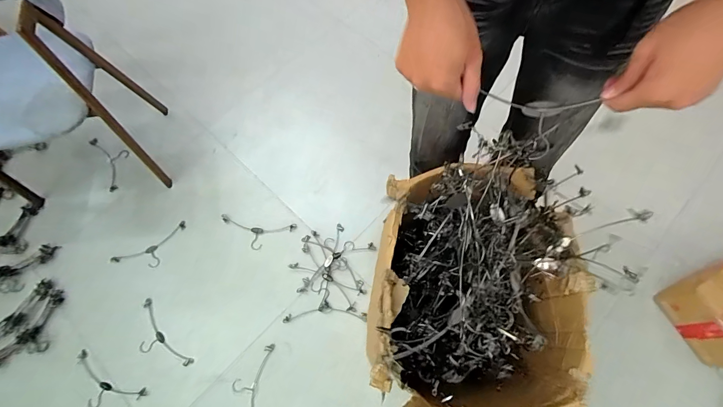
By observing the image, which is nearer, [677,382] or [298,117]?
[677,382]

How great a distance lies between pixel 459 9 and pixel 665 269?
1420 mm

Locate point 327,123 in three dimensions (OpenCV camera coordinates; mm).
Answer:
(-139, -327, 1480)

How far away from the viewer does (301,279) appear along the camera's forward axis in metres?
1.22

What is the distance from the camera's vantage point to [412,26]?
38.9 cm

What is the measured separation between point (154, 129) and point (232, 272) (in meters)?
0.60

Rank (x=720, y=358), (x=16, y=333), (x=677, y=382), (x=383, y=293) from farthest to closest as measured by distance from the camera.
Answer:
(x=16, y=333) → (x=677, y=382) → (x=720, y=358) → (x=383, y=293)

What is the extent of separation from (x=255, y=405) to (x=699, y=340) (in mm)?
1329

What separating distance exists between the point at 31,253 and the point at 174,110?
2.348 feet

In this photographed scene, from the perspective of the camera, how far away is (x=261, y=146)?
1.43 m

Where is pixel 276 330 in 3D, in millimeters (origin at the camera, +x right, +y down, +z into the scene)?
(-272, 410, 1160)

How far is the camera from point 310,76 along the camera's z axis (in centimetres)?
156.8

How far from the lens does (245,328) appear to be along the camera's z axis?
46.28 inches

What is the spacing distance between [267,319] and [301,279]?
165 millimetres

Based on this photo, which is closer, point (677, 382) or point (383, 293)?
point (383, 293)

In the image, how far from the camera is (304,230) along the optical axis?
4.168 ft

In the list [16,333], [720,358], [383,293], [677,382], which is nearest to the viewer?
[383,293]

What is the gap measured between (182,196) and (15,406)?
753mm

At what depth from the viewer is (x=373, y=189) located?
1.32 m

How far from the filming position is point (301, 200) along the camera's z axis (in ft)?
4.32

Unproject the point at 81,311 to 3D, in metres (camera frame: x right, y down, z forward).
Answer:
(-0.925, 0.358, 1.224)

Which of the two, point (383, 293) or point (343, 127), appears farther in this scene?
point (343, 127)

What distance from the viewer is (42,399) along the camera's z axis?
109.0 cm
